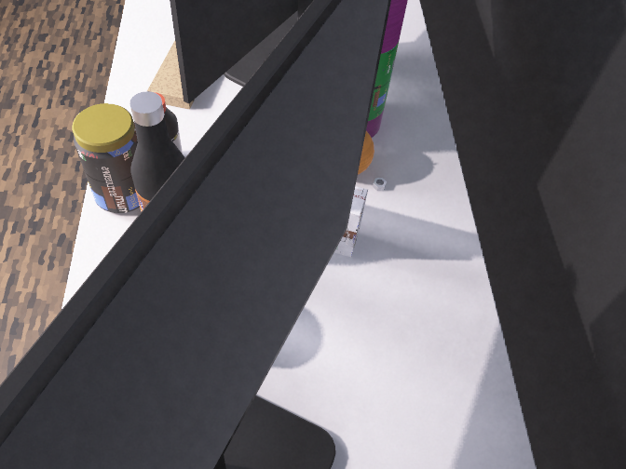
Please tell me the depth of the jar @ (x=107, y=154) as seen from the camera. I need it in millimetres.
698 mm

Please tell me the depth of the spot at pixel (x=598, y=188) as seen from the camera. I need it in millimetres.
803 mm

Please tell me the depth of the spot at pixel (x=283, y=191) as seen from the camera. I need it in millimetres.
360 mm

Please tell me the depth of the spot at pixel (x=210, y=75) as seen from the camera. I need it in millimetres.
774 mm

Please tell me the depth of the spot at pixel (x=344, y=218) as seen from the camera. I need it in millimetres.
599 mm

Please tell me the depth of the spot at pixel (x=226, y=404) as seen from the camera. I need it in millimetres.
441 mm

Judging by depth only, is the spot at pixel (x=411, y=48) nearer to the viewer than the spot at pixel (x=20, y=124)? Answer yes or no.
Yes

